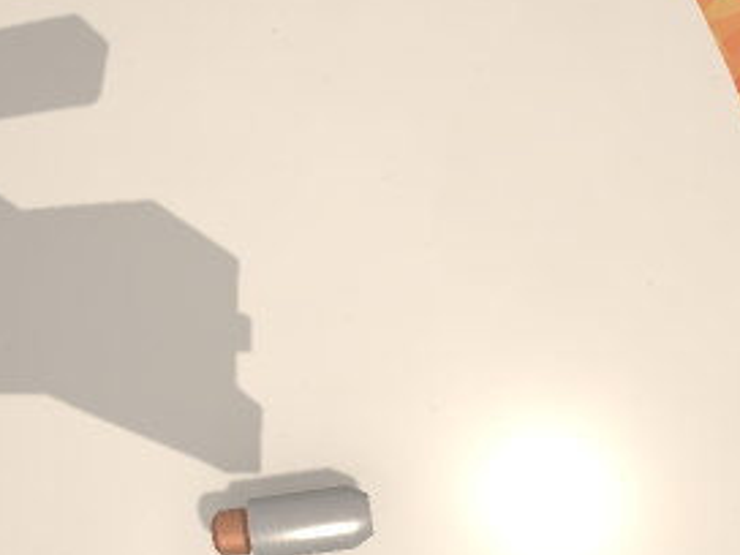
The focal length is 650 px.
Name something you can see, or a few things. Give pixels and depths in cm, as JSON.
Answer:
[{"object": "plug", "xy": [295, 523], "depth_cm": 20.4}]

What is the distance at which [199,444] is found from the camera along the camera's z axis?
0.224 m

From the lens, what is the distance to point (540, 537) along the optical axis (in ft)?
0.763

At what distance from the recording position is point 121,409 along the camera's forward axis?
0.223 metres

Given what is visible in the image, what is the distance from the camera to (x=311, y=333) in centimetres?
23.0

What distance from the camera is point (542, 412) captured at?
0.235 metres

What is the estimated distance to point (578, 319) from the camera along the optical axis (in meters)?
0.238

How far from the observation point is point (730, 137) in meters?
0.249
